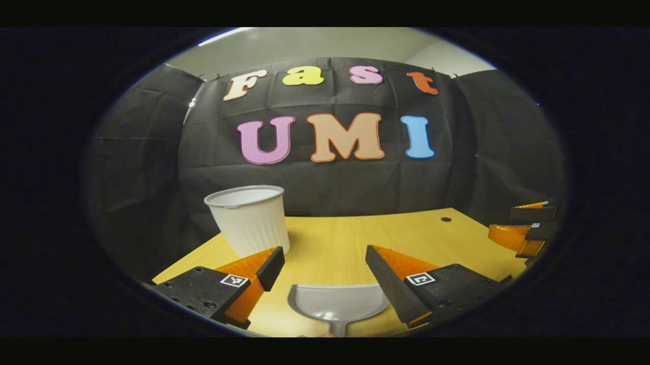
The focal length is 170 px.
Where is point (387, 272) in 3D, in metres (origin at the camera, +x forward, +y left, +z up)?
(0.088, -0.042, -0.066)

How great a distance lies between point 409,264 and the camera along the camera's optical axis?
9.3cm

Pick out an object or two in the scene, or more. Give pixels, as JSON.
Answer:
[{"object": "white ribbed garbage bin", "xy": [251, 217]}, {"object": "desktop", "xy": [345, 239]}, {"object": "grey dustpan", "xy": [337, 303]}]

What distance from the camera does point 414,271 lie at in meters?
0.08

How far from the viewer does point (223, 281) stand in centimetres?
6.1

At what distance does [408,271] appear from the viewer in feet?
0.28

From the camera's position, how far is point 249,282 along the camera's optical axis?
0.07 m

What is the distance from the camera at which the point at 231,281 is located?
63 millimetres

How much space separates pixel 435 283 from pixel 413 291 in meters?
0.01

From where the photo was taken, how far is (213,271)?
68mm

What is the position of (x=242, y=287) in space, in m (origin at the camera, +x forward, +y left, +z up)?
(0.061, 0.043, -0.061)

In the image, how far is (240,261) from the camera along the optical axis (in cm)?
10.1
